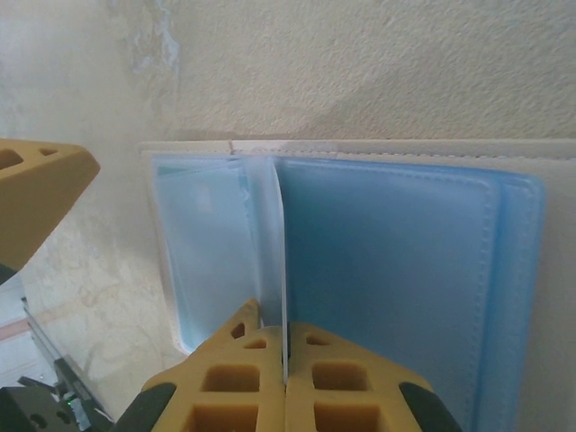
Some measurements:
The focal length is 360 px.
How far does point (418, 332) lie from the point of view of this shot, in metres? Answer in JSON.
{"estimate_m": 0.087}

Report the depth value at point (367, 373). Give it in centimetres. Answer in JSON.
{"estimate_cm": 6.7}

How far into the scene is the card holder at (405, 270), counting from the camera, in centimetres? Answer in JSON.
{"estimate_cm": 8.6}

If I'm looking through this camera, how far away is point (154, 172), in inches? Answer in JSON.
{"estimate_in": 6.1}

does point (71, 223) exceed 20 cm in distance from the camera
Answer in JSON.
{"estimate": true}

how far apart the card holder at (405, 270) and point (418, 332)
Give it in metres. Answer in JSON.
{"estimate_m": 0.016}

